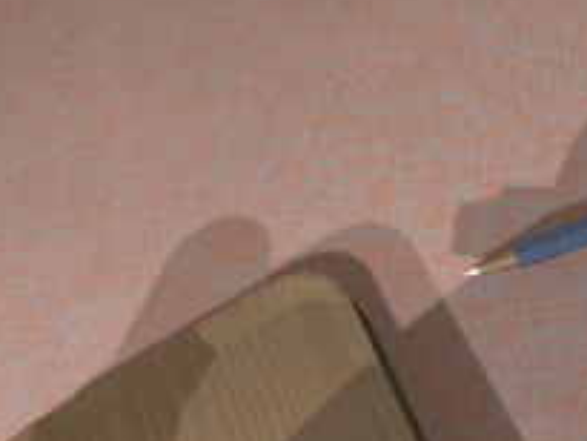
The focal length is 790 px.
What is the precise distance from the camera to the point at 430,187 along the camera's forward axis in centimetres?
29.6

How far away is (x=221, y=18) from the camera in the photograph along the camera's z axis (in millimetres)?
428

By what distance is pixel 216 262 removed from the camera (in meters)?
0.326

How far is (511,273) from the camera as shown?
256mm

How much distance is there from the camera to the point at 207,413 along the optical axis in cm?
28.0

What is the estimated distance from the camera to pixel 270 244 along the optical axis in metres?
0.318

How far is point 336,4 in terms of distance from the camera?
1.286 ft
